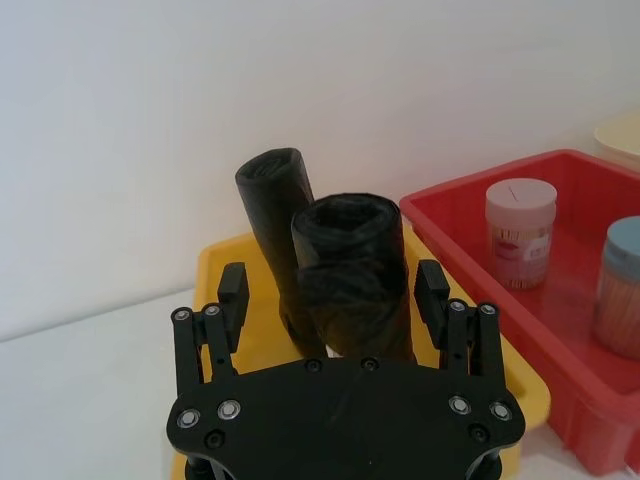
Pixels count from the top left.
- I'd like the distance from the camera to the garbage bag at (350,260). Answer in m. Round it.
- 0.14 meters
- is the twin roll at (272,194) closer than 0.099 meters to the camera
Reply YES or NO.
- NO
